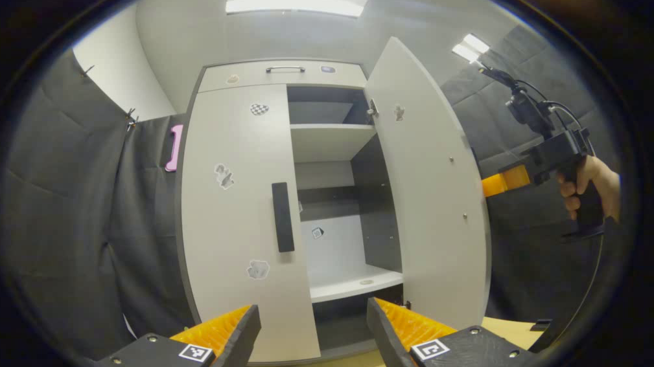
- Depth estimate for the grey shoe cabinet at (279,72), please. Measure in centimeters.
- 55.6 centimeters or so.
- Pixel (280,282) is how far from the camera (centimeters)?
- Pixel (280,282) sits about 37.2 centimeters away.
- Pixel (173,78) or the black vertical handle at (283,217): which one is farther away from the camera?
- Pixel (173,78) is further away.
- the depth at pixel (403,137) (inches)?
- Pixel (403,137) sits about 17.4 inches away.
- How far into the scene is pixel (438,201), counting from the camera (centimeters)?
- Somewhere near 34.8 centimeters.
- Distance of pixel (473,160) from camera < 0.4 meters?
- Yes.
